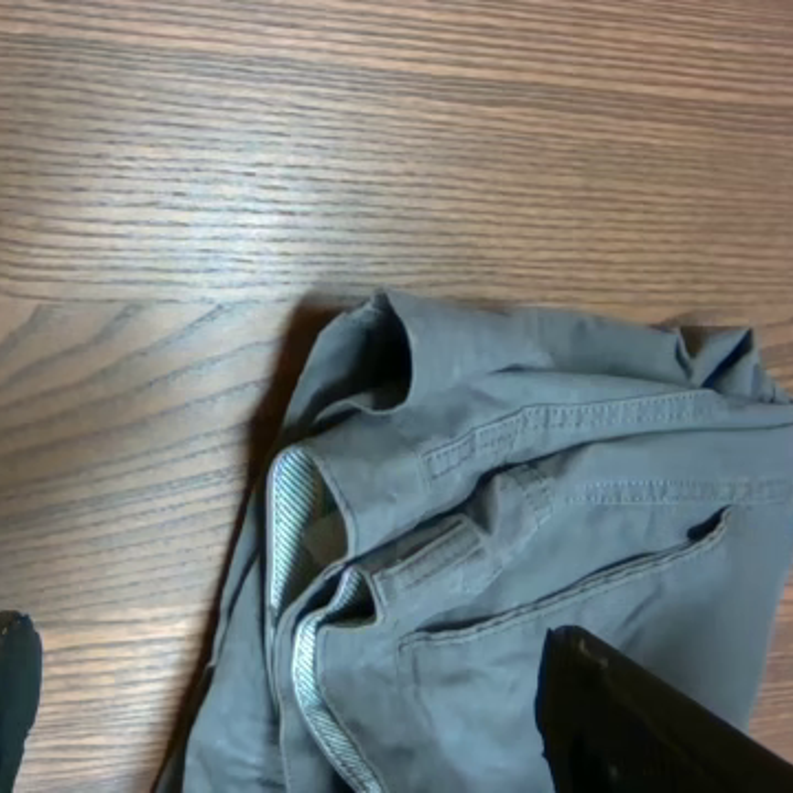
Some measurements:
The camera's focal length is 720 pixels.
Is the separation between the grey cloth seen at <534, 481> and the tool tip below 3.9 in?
No.

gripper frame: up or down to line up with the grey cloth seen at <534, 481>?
Down.

